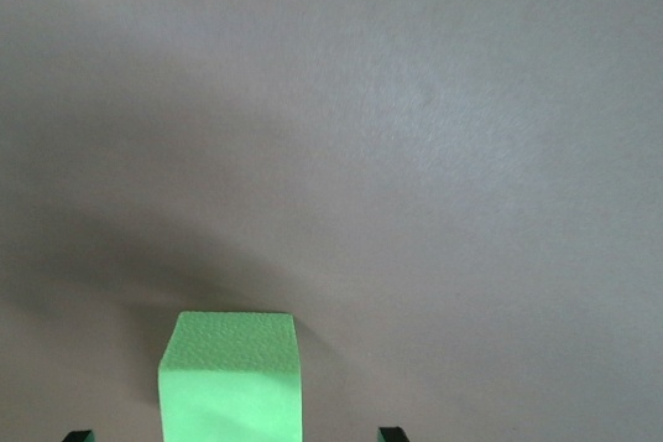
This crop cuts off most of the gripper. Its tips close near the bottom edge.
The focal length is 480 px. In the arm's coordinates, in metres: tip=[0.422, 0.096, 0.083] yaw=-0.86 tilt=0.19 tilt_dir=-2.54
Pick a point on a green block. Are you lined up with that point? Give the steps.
Green block: pixel (230, 367)
Going straight down, the gripper lands at: (242, 397)
Error right in the picture ≈ -0.006 m
Error up in the picture ≈ 0.010 m
Picture right, in the arm's axes = (cos(yaw), sin(yaw)) = (cos(-0.86), sin(-0.86)) = (0.652, -0.758)
Picture up, in the arm's axes = (-sin(yaw), cos(yaw)) = (0.758, 0.652)
Move = error right × picture right + error up × picture up = -0.006 × (0.652, -0.758) + 0.010 × (0.758, 0.652) = (0.004, 0.011) m
New position = tip + move = (0.422, 0.096) + (0.004, 0.011) = (0.426, 0.107) m
Length of the move = √(0.004² + 0.011²) = 0.012 m
Lined up (within 0.02 m)? 0.012 < 0.02, so yes
